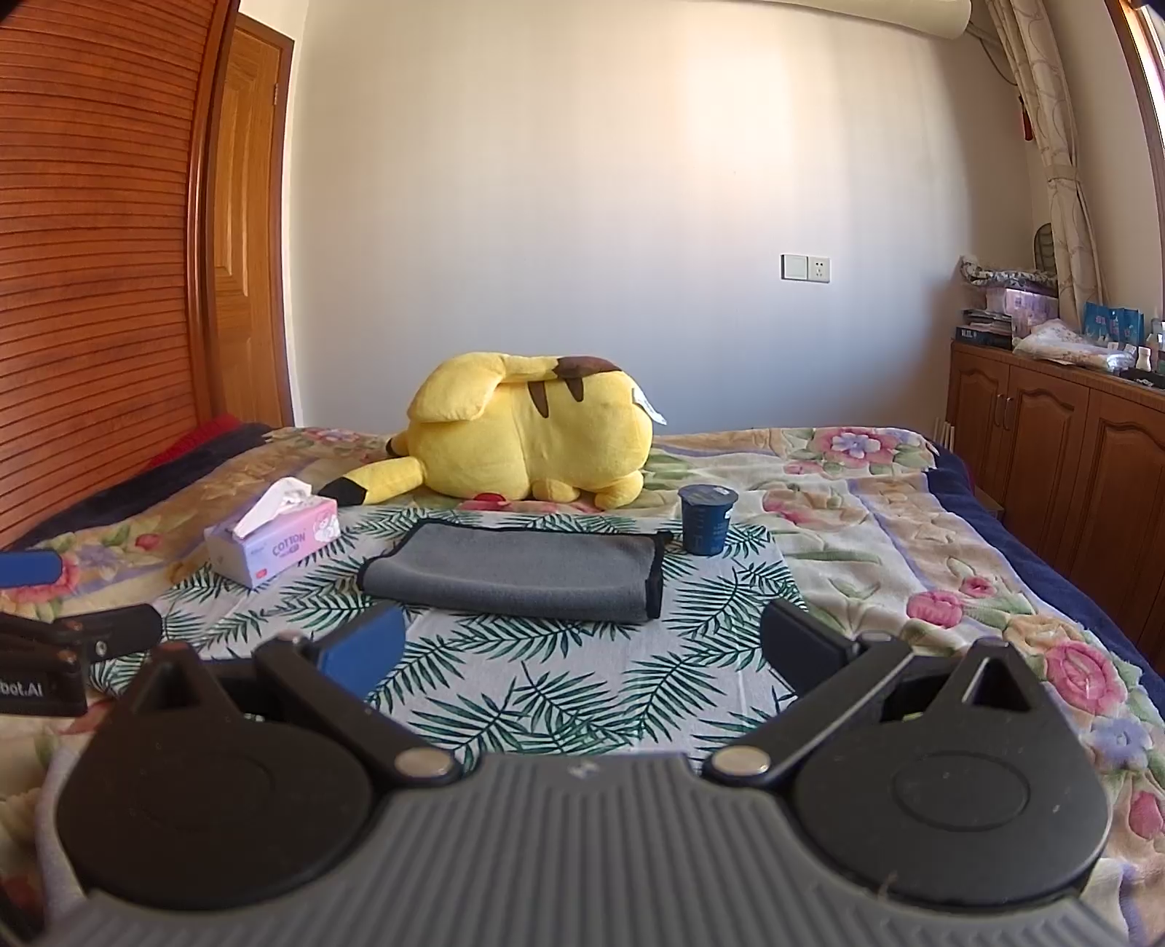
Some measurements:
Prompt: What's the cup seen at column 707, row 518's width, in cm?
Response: 5.4 centimeters

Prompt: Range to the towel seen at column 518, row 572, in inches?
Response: 21.2 inches

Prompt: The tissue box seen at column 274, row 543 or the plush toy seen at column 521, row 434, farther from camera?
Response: the plush toy

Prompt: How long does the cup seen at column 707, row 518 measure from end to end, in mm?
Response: 82 millimeters

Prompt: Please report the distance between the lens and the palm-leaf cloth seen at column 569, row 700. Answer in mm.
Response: 371 millimeters

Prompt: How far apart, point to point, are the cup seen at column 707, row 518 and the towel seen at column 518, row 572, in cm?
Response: 21.3 centimeters

